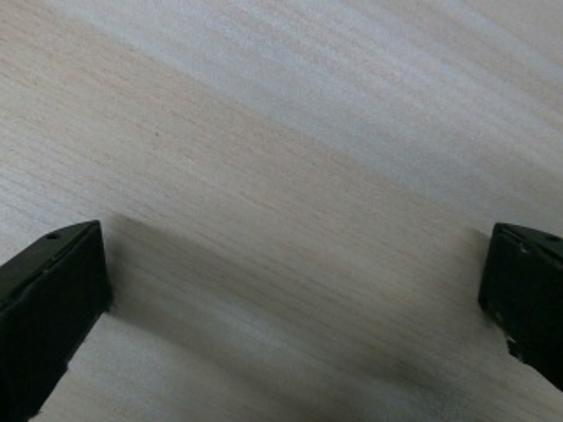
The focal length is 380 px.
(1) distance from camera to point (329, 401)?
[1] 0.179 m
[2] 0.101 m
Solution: [2] 0.101 m
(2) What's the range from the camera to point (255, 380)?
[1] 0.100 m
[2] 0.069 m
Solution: [1] 0.100 m
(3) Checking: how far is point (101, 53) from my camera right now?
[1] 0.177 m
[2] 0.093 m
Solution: [2] 0.093 m
